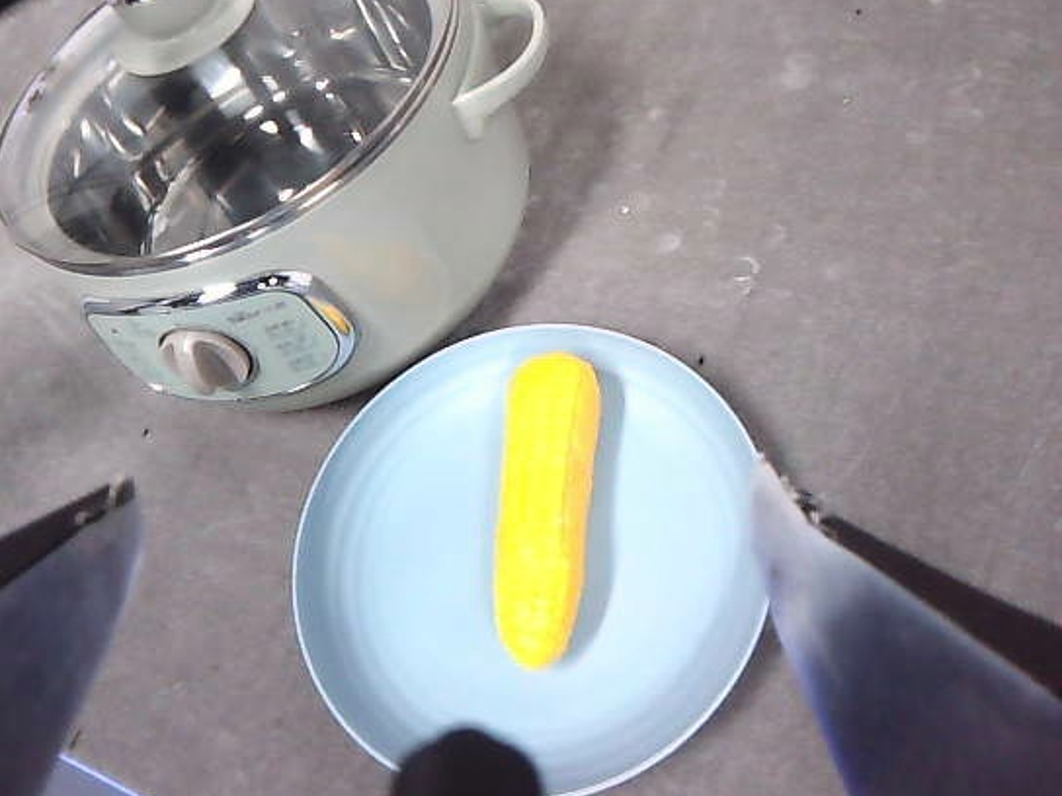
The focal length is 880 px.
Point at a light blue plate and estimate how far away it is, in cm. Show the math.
Pixel: (408, 662)
Edges: (498, 736), (580, 329)
Size in the image = sqrt((580 - 498)^2 + (736 - 329)^2) = 415 px
True size ≈ 17.5 cm
Depth = focal length * true size / size in the image = 880 * 17.5 / 415 = 37.1 cm
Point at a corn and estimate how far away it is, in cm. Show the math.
Pixel: (551, 398)
Edges: (531, 668), (558, 353)
Size in the image = sqrt((558 - 531)^2 + (668 - 353)^2) = 316 px
True size ≈ 12.9 cm
Depth = focal length * true size / size in the image = 880 * 12.9 / 316 = 35.9 cm
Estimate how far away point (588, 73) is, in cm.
54.0
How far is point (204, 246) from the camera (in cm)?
35.2
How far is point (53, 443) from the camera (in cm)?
50.5
